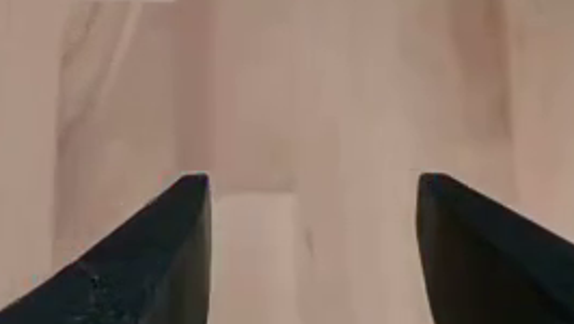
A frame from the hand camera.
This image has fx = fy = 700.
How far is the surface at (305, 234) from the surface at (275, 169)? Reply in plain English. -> The real-world distance between the surface at (305, 234) and the surface at (275, 169) is approximately 2.8 centimetres.
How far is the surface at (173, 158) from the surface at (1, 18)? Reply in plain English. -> The real-world distance between the surface at (173, 158) and the surface at (1, 18) is approximately 9.0 centimetres.
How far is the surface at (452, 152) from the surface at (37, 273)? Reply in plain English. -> The real-world distance between the surface at (452, 152) and the surface at (37, 273) is approximately 17.0 centimetres.
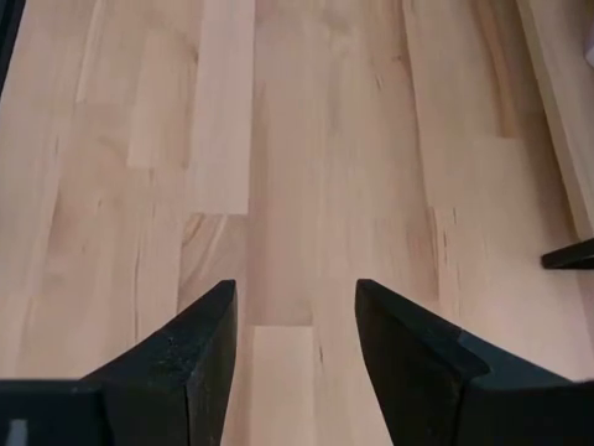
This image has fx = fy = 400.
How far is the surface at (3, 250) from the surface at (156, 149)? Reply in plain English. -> The real-world distance between the surface at (3, 250) and the surface at (156, 149) is approximately 12.8 centimetres.
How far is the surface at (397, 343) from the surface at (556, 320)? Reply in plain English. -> The real-world distance between the surface at (397, 343) and the surface at (556, 320) is approximately 28.5 centimetres.
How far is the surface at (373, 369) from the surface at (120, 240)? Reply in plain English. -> The real-world distance between the surface at (373, 369) and the surface at (120, 240) is approximately 22.8 centimetres.
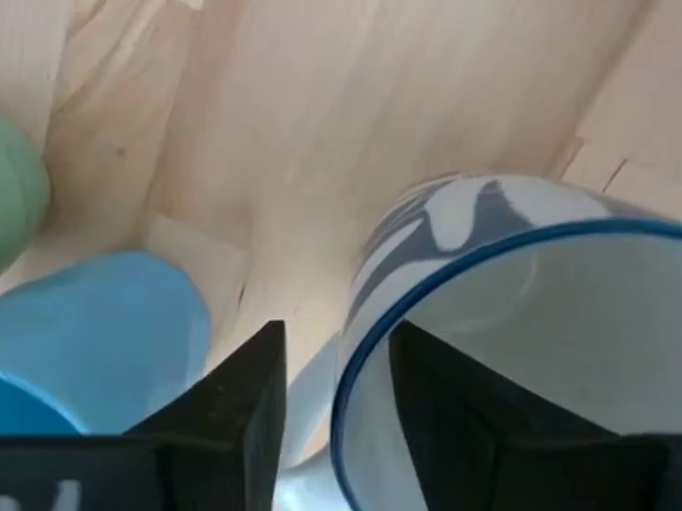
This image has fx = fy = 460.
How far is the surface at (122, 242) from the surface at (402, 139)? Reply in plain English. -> The real-world distance between the surface at (122, 242) and the surface at (402, 139) is approximately 12.2 centimetres.
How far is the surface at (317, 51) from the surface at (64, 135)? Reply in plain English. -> The real-world distance between the surface at (317, 51) and the surface at (64, 135) is approximately 10.6 centimetres.
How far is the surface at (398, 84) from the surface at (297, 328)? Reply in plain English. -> The real-world distance between the surface at (398, 84) and the surface at (297, 328) is approximately 10.6 centimetres.
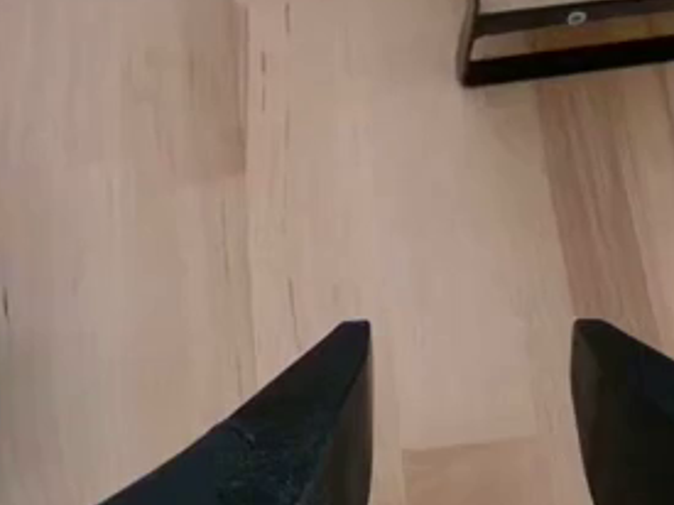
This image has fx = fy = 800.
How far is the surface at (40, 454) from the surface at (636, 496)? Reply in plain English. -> The real-world distance between the surface at (40, 454) and the surface at (636, 496) is approximately 23.8 centimetres.
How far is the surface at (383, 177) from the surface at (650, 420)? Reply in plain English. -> The real-world distance between the surface at (383, 177) and the surface at (650, 420) is approximately 22.1 centimetres.
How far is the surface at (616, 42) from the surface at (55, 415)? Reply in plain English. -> The real-world distance between the surface at (616, 42) and the surface at (55, 415) is approximately 24.4 centimetres.
